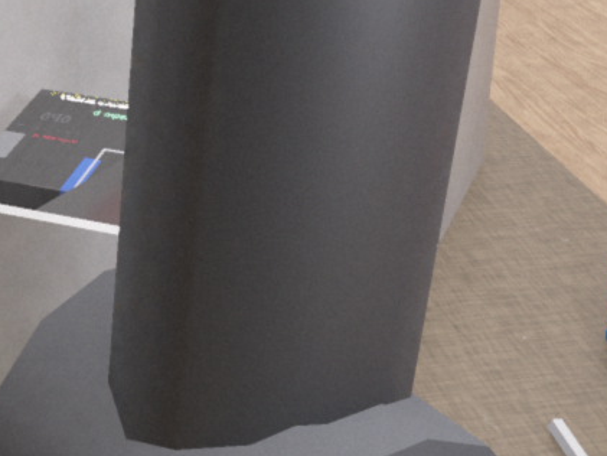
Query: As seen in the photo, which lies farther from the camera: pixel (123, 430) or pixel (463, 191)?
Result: pixel (463, 191)
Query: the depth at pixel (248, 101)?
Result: 0.226 metres
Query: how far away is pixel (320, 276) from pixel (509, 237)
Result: 0.456 metres
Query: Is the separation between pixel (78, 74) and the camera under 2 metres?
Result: yes
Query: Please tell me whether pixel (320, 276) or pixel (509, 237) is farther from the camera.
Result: pixel (509, 237)
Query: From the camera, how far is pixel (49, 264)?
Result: 0.417 metres
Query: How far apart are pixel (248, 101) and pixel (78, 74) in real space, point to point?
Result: 0.613 metres
